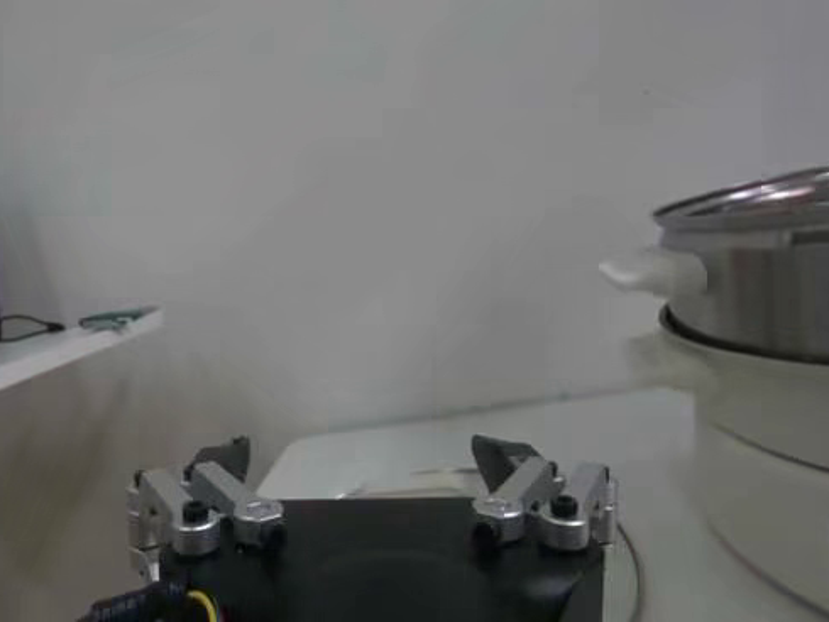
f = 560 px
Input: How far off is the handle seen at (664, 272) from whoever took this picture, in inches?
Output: Approximately 12.5 inches.
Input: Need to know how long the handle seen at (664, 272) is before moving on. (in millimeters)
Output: It's about 59 millimeters long.
